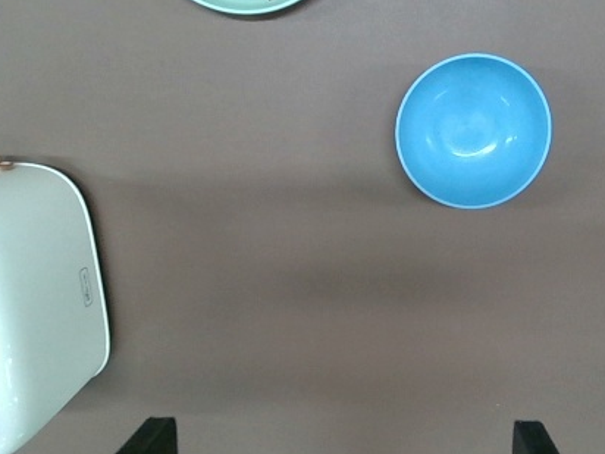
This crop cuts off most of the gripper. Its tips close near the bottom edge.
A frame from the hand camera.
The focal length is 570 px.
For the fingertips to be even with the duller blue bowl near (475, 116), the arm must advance 0.37 meters.
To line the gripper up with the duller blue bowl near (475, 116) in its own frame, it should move 0.09 meters to the right and 0.12 meters up.
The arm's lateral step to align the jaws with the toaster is 0.27 meters to the left.
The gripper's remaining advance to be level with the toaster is 0.26 meters.
